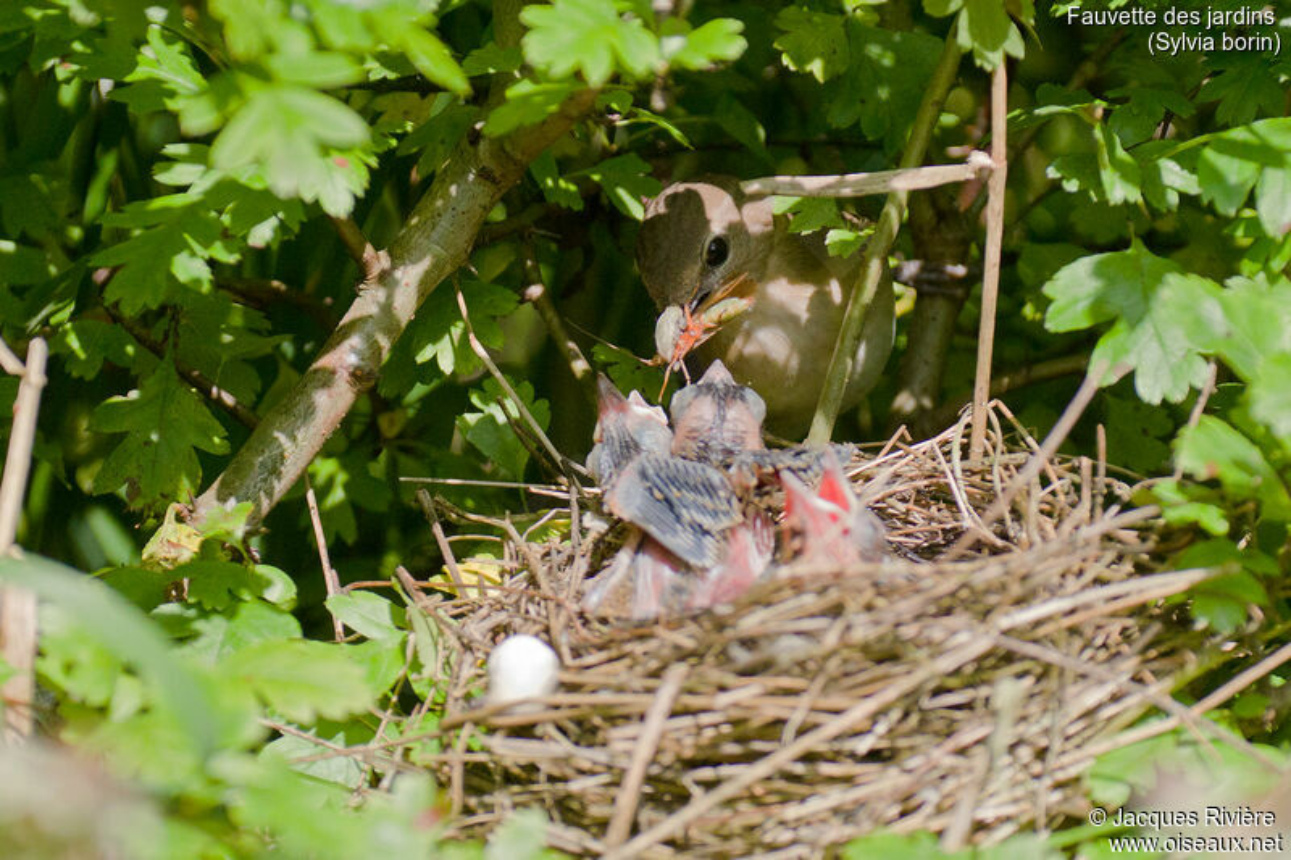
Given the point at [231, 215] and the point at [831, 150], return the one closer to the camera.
That's the point at [231, 215].

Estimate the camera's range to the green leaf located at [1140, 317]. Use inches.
Depth: 11.3 inches.

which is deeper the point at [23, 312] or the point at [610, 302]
It would be the point at [610, 302].

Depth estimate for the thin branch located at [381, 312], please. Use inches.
It's 12.4 inches away.

